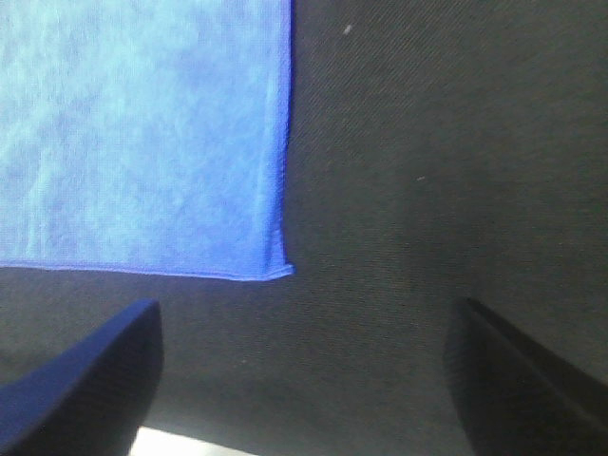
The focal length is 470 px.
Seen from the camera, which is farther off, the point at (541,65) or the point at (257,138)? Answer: point at (257,138)
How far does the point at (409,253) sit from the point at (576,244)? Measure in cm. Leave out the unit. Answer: 7.1
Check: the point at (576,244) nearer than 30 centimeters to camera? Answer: Yes
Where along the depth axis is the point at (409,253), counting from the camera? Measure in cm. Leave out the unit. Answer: 23.5
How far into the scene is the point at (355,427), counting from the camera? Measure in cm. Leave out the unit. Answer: 24.7
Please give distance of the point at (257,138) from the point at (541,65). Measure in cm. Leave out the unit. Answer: 14.3
